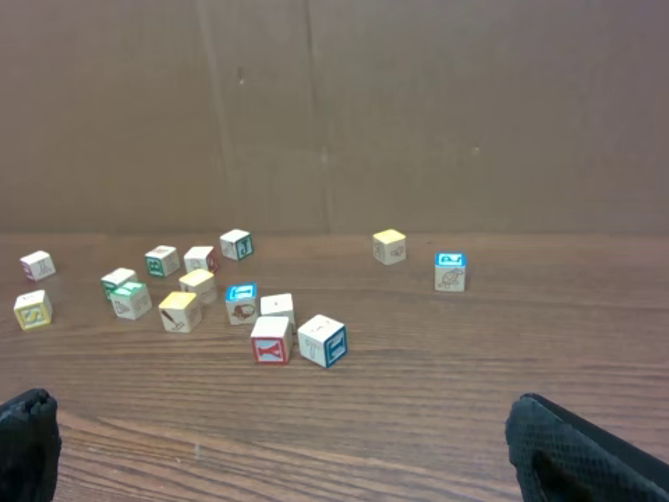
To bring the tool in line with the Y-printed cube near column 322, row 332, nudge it right.
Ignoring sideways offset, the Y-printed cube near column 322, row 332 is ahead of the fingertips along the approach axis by 0.249 metres.
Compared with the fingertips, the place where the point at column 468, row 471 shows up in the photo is lower.
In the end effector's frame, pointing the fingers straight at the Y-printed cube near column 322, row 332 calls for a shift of 0.023 metres to the right and 0.153 metres down.
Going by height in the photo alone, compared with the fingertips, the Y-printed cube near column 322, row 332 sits higher.
